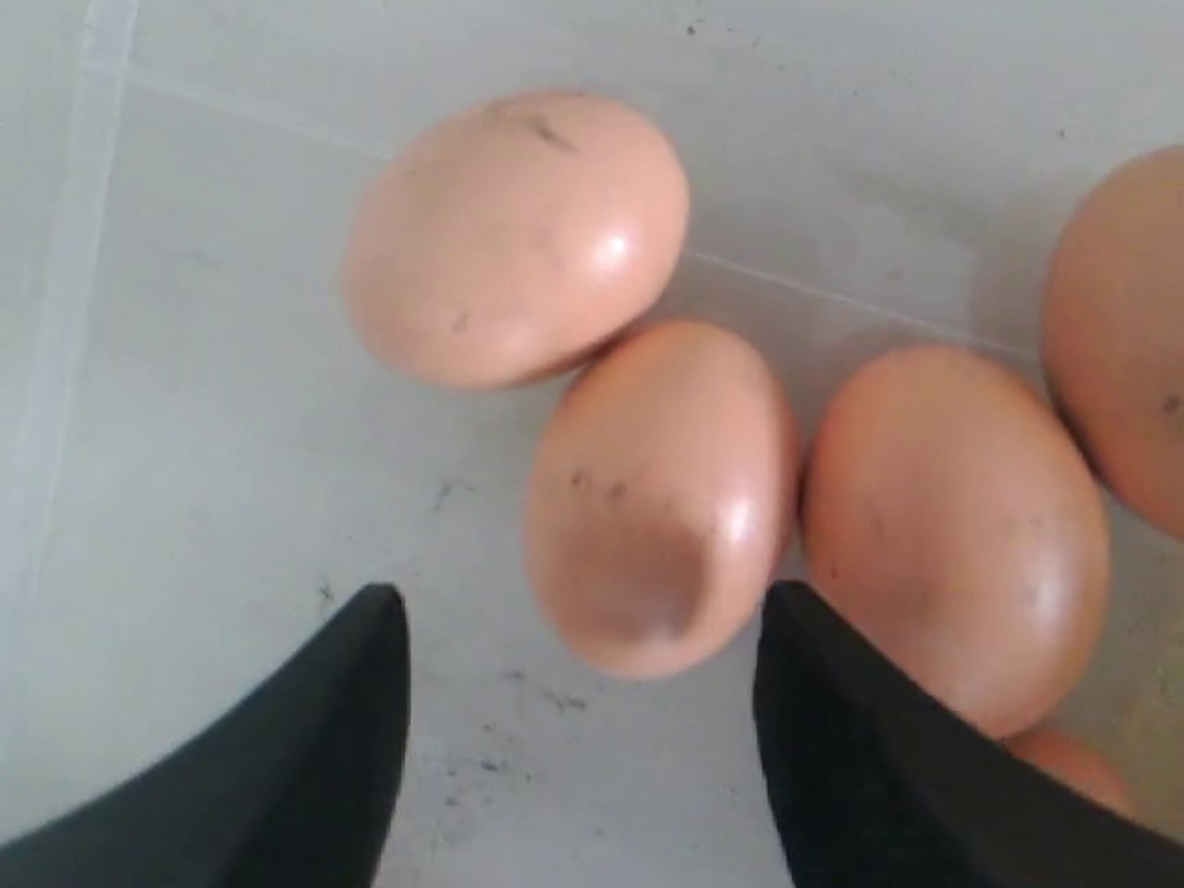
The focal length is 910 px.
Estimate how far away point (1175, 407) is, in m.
0.12
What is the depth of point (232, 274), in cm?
18.5
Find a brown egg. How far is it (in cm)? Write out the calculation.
Location: (663, 485)
Endpoints: (642, 677), (681, 322)
Size in the image = sqrt((681 - 642)**2 + (677 - 322)**2) = 357 px
Physical size ~ 5.5 cm
Distance from the camera = focal length * physical size / size in the image = 910 * 5.5 / 357 = 14.0 cm
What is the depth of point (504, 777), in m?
0.19
